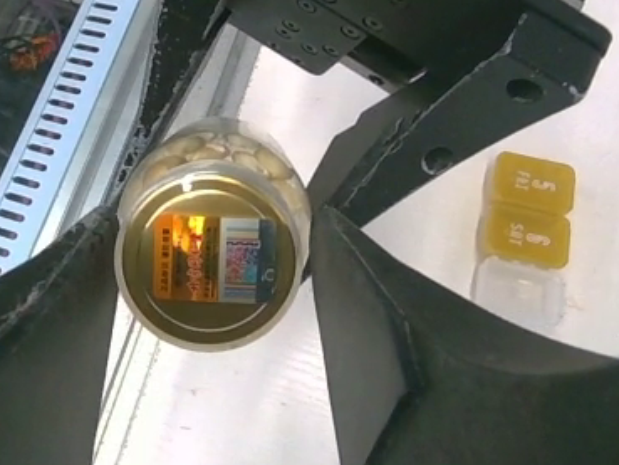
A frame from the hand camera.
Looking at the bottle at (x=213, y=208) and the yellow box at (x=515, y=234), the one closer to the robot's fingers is the bottle.
